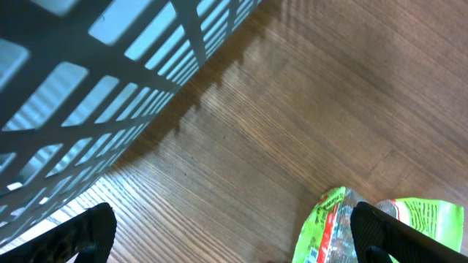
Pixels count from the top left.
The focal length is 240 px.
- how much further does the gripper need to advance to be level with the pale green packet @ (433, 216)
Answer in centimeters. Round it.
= 13
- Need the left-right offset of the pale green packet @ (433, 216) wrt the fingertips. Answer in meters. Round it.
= 0.23 to the right
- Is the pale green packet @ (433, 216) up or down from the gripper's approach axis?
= down
